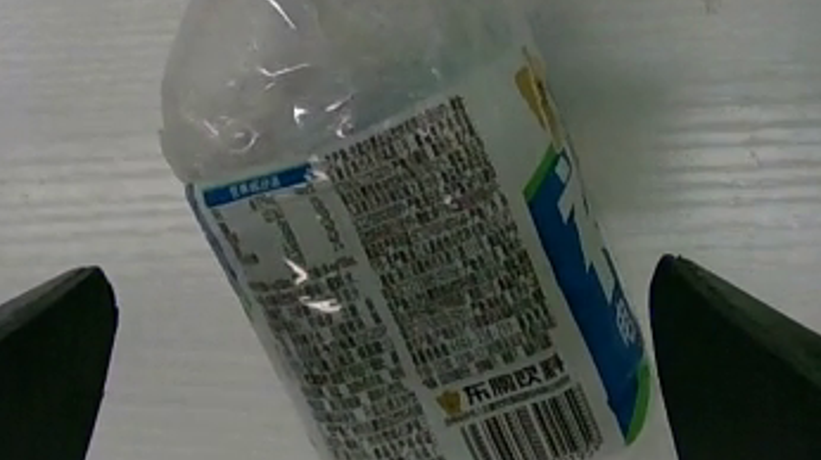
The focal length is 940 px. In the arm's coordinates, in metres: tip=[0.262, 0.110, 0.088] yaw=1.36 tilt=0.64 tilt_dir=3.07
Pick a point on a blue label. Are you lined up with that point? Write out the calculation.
Blue label: pixel (580, 257)
Spot straight below the gripper: (381, 280)
Offset right in the picture ≈ 0.031 m
Offset up in the picture ≈ 0.002 m
Picture right, in the arm's axes = (cos(yaw), sin(yaw)) = (cos(1.36), sin(1.36)) = (0.209, 0.978)
Picture up, in the arm's axes = (-sin(yaw), cos(yaw)) = (-0.978, 0.209)
Move = offset right × picture right + offset up × picture up = 0.031 × (0.209, 0.978) + 0.002 × (-0.978, 0.209) = (0.005, 0.031) m
New position = tip + move = (0.262, 0.110) + (0.005, 0.031) = (0.267, 0.141) m
Distance to move = √(0.005² + 0.031²) = 0.031 m
Lined up (within 0.02 m)? 0.031 ≥ 0.02, so no
